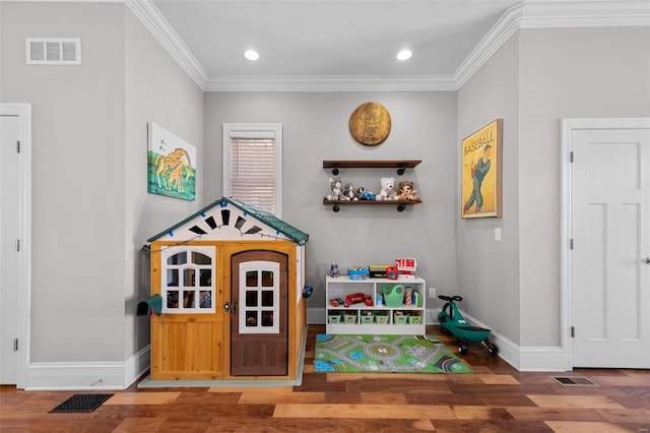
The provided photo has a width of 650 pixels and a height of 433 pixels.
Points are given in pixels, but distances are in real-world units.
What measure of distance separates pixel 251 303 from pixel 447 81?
3.41m

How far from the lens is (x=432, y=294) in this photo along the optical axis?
12.4 feet

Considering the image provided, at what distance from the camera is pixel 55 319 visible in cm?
226

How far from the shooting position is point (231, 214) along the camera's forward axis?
240cm

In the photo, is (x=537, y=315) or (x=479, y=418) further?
(x=537, y=315)

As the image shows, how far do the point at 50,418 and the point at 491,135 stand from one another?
4073 millimetres

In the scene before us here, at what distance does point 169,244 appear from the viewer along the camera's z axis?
240 cm

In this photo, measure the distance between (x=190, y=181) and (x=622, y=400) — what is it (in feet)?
13.5

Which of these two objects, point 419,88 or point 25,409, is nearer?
point 25,409

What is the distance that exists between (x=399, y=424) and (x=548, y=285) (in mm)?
1741

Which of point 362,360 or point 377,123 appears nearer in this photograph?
point 362,360

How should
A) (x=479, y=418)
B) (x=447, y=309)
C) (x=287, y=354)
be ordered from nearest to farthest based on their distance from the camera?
(x=479, y=418)
(x=287, y=354)
(x=447, y=309)

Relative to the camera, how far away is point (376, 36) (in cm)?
290

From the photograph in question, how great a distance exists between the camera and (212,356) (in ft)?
7.88

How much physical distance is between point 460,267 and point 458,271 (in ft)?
0.28

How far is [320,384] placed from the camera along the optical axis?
7.64 ft

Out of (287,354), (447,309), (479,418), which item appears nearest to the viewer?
(479,418)

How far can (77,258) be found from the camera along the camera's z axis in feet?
7.47

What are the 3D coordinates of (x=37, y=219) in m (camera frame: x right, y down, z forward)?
(-2.14, 0.02, 2.26)

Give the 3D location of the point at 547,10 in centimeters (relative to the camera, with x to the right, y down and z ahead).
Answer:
(184, -170, 251)

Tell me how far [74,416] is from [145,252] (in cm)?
116

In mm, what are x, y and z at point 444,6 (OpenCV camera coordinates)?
(1001, -1759, 2549)

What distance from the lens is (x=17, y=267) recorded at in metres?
2.26
